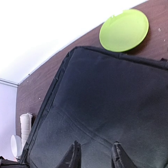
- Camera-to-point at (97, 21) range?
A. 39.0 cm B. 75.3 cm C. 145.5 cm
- A
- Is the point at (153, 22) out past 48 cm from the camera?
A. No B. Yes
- A
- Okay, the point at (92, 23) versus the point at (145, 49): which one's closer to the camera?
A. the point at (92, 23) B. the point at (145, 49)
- B
